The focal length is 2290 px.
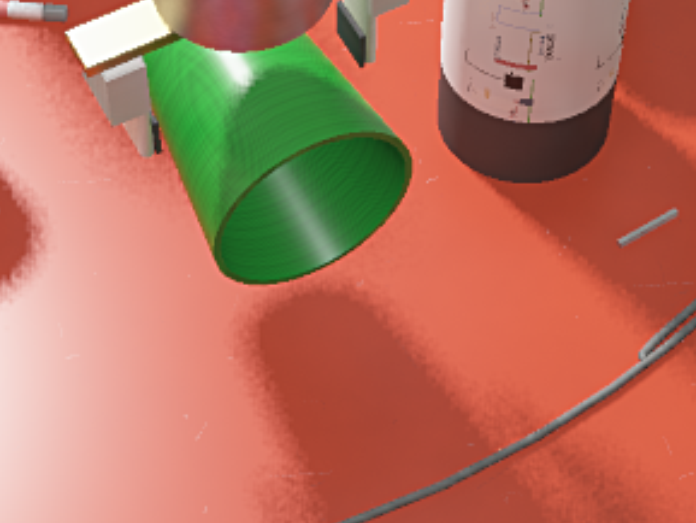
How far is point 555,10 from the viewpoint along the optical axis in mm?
919

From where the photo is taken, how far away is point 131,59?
810 mm

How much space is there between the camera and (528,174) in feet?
3.28

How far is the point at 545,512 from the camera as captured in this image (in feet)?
2.96

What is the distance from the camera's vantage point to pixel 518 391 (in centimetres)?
93.7

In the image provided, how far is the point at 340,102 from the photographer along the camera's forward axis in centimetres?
84.6

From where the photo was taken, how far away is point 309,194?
0.91m

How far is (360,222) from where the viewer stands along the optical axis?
89.6 centimetres

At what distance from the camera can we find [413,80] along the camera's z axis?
3.412 feet
